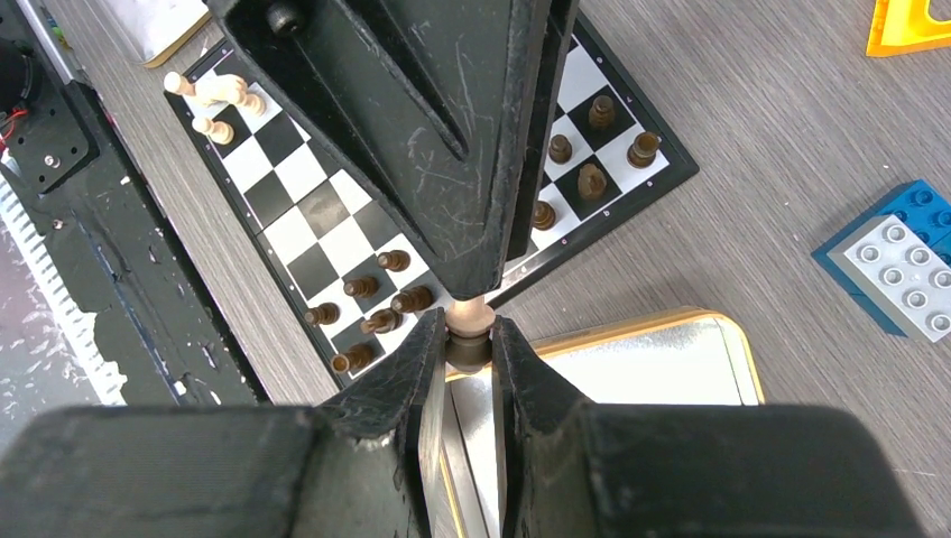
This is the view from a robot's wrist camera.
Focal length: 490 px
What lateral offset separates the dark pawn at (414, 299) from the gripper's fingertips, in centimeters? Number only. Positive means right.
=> -3.7
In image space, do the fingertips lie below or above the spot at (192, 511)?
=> above
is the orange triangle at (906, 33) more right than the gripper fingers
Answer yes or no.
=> yes
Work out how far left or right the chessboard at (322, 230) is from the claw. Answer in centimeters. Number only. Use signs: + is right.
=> -10.9
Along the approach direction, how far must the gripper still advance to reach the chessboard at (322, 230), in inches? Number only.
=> 6.3
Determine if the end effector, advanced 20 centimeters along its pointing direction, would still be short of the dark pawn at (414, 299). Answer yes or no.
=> no
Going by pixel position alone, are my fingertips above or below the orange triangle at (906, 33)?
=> below
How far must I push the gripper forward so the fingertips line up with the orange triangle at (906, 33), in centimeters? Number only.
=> 20.0
